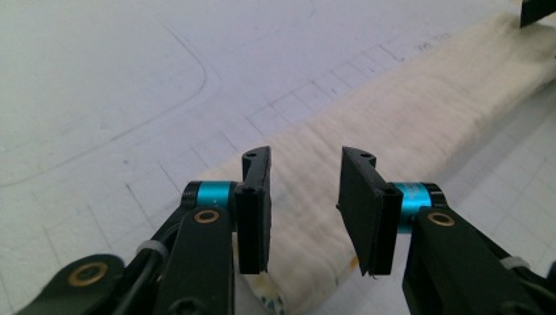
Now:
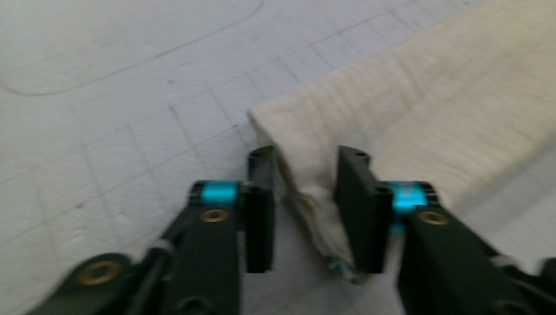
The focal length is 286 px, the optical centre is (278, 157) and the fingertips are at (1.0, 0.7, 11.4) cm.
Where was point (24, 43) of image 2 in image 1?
out of view
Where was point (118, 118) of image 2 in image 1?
[79, 201]
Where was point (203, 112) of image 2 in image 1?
[156, 187]
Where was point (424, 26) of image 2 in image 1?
[339, 94]
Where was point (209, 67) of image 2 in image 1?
[159, 145]
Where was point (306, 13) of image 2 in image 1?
[242, 89]
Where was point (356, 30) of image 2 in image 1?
[284, 101]
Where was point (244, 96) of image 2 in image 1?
[191, 168]
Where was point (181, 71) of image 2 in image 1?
[135, 151]
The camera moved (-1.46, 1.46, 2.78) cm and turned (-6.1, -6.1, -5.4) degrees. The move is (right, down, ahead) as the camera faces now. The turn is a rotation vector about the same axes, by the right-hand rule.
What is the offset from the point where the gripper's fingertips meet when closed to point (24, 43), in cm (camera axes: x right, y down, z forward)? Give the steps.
In image 1: out of view, so can't triangulate
Depth by eye ≈ 14.0 cm
Right of the camera ≈ -12.6 cm
Down from the camera ≈ -5.6 cm
From the fingertips = (right, down, depth) - fingertips = (-12.6, -5.6, 14.0) - (1.0, 0.7, 11.4) = (-13.6, -6.3, 2.6) cm
Between the fingers? no
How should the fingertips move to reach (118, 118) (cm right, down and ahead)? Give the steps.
In image 1: (79, 201)
Lens distortion: small
Corrected for the turn = (79, 201) rotated by (6.1, 6.1, 5.4) degrees = (121, 152)
Shift in y = 152 - 118 = 34 px
Pixels from centre = 152 - 157 = -5 px
Depth = (focal length * move down - pixels from centre * move ahead) / shift = (286 * 1.46 - (-5) * 2.78) / 34 = (417.56 - (-13.9)) / 34 = 431.46 / 34 = 12.7 cm
Right of the camera = (x - centre x) * depth / focal length = (118 - 278) * 12.7 / 286 = -7.1 cm
Down from the camera = (y - centre y) * depth / focal length = (118 - 157) * 12.7 / 286 = -1.7 cm
From the fingertips = (right, down, depth) - fingertips = (-7.1, -1.7, 12.7) - (1.0, 0.7, 11.4) = (-8.1, -2.4, 1.3) cm
Between the fingers? no
